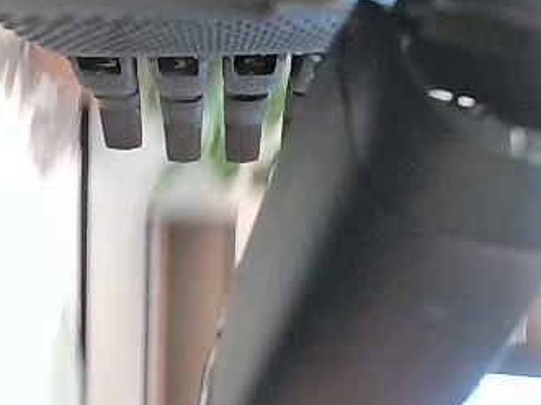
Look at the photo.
<question>Tell me the distance from the viewpoint to the point at <231, 343>. Answer in centimetres.</question>
<answer>8.0</answer>
<question>From this vantage point, how far off is the point at <195, 20> in centimetres?</question>
<answer>6.3</answer>
<question>What's the distance to the point at <415, 399> from the camera position in centimetres?</question>
<answer>7.0</answer>
<question>How far is the point at <296, 394> from where the picture was taken in centimetres?</question>
<answer>7.1</answer>
<question>Let me know the depth of the point at <154, 15>. Answer in centimetres.</question>
<answer>6.1</answer>
<question>distance the point at <231, 343> and the point at <415, 399>
Answer in centimetres.</question>
<answer>2.7</answer>
<question>Report the depth value at the point at <268, 219>. Answer in centimetres.</question>
<answer>7.2</answer>
<question>How far from the camera would you say the point at <394, 72> is in centimetres?</question>
<answer>5.1</answer>
